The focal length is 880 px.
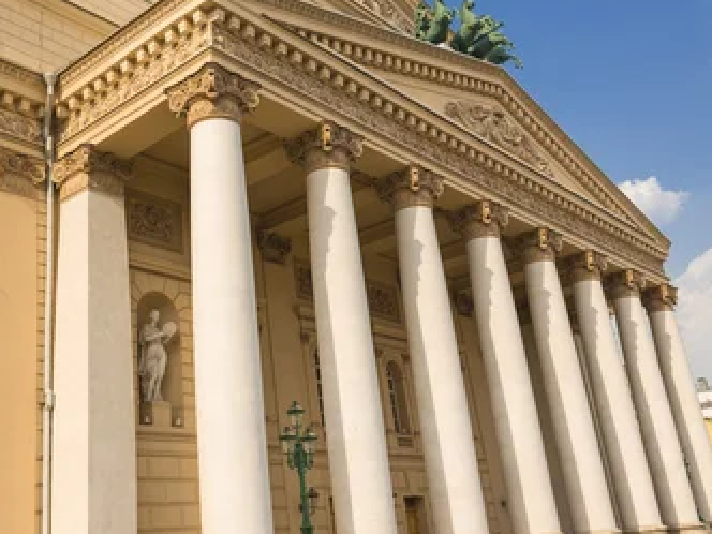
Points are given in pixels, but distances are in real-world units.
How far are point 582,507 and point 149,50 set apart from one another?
1447 centimetres

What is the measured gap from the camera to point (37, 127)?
16.9 metres

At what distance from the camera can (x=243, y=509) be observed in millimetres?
12783

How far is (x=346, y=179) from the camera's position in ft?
54.7

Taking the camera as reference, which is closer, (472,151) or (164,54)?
(164,54)

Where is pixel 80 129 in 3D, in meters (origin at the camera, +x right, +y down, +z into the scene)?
(-5.34, -2.65, 16.63)

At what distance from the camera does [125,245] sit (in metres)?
16.4

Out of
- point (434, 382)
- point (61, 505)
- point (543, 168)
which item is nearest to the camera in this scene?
point (61, 505)

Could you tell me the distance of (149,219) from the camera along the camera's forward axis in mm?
18485

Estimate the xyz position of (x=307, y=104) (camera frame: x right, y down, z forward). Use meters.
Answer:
(-0.91, -3.07, 16.42)

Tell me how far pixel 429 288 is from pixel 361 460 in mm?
4392

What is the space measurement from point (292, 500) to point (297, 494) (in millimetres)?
194

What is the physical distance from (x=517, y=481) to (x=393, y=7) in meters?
19.0

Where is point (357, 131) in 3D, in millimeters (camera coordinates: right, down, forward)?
(19, -2694, 17462)

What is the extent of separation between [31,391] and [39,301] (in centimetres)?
167

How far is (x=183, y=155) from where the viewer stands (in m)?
18.8

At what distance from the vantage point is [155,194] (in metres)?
18.8

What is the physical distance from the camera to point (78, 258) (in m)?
15.6

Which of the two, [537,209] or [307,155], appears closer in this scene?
[307,155]

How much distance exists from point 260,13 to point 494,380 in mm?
9787

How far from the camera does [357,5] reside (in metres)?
29.0

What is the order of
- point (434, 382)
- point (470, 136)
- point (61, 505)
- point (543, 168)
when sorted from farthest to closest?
point (543, 168)
point (470, 136)
point (434, 382)
point (61, 505)
